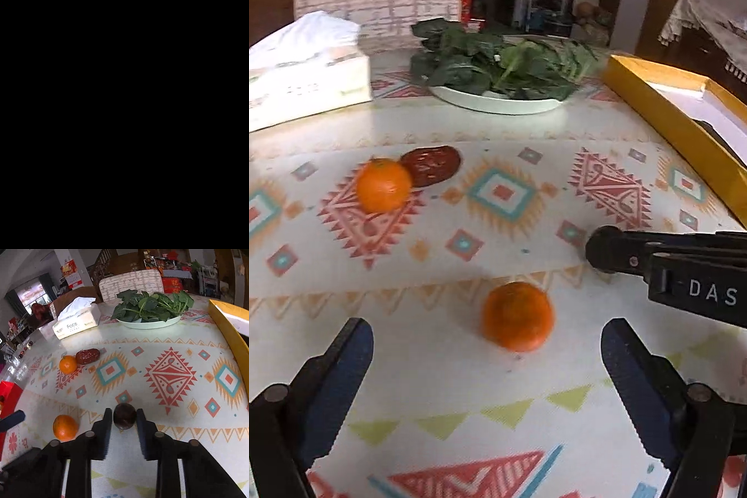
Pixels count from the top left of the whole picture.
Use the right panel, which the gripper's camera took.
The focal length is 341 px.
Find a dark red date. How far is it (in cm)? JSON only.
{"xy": [430, 165], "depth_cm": 22.5}
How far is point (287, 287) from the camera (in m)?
0.169
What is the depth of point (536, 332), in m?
0.145
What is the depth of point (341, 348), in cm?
9.0
